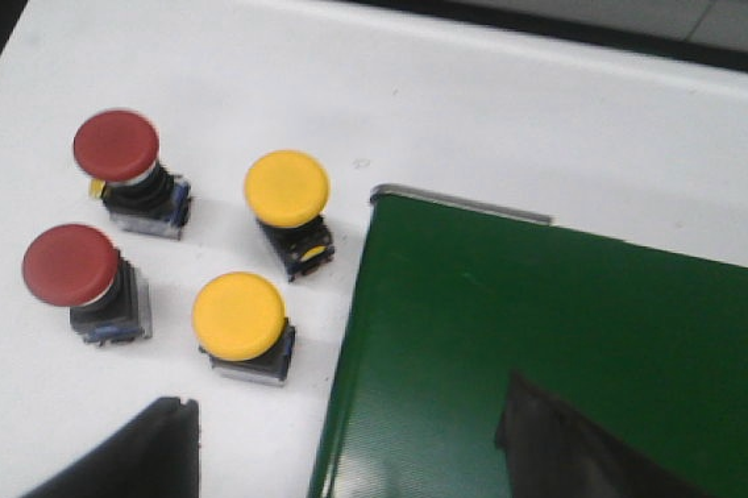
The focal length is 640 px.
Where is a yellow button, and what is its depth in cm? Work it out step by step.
Position in the image: (286, 185)
Edge pixels: (245, 189), (328, 189)
Size in the image = 328 - 245 = 83 px
True size ≈ 3.7 cm
Depth = focal length · true size / size in the image = 640 · 3.7 / 83 = 28.5 cm
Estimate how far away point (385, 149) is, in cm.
37.9
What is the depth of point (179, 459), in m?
0.106
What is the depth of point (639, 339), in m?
0.272
